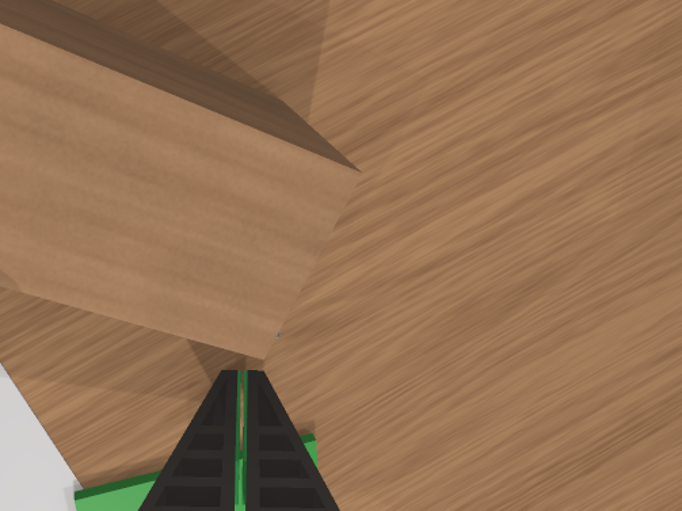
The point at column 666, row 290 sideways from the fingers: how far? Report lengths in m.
right: 0.120 m
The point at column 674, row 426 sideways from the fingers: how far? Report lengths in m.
right: 0.135 m
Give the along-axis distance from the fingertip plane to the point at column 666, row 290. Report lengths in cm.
3.4 cm
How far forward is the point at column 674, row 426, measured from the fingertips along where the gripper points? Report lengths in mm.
38 mm
